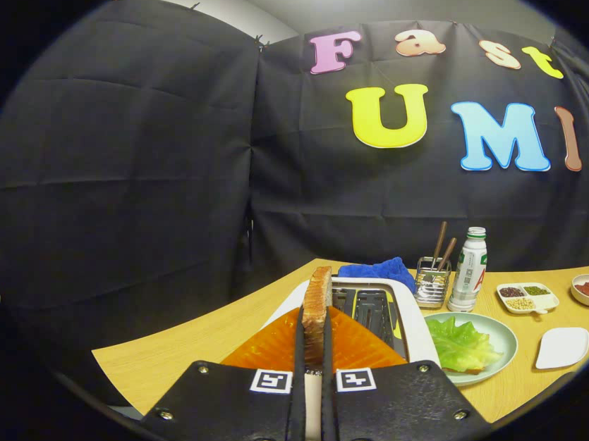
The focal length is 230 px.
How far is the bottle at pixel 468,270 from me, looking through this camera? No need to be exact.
320 millimeters
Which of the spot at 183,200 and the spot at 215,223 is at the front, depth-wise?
The spot at 183,200
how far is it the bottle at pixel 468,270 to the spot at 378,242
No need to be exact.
386 millimeters
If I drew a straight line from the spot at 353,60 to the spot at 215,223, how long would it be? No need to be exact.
936 millimeters
